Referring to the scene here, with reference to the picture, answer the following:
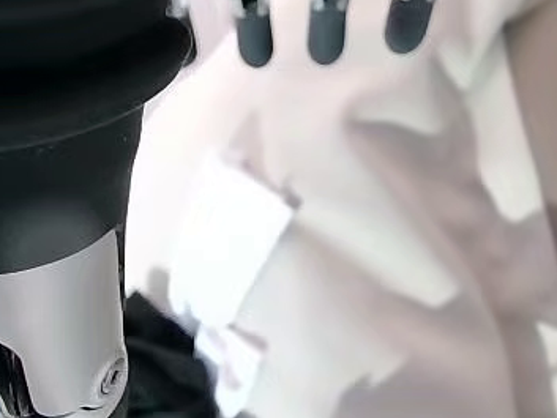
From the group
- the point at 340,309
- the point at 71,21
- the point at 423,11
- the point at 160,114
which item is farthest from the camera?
the point at 160,114

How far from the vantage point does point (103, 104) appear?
53 mm

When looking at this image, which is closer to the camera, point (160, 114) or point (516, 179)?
point (516, 179)

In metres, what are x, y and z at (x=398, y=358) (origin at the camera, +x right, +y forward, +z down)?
(0.082, 0.350, 0.102)

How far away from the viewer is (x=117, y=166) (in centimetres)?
6.2

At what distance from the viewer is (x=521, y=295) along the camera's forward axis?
38.8 centimetres

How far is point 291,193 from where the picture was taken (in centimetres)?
36.6

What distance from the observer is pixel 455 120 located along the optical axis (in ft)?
1.336

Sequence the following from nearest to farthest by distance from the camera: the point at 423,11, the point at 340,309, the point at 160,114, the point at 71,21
the point at 71,21 → the point at 423,11 → the point at 340,309 → the point at 160,114

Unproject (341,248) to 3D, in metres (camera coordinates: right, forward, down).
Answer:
(0.046, 0.363, 0.028)

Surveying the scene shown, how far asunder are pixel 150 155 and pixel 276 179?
0.194 meters

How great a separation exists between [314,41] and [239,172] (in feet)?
0.658

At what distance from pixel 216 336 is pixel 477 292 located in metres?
0.197

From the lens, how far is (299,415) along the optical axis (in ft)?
1.162

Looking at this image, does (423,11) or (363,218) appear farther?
(363,218)

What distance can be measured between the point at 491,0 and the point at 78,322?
1.392 ft

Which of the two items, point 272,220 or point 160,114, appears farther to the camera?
point 160,114

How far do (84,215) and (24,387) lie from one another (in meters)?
0.030

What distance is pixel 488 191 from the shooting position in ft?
1.331

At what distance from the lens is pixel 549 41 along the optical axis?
39.5 cm

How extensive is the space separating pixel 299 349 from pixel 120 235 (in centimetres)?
30.3

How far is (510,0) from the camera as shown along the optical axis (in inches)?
15.74

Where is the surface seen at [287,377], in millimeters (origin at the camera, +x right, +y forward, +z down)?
(7, 360, 119)
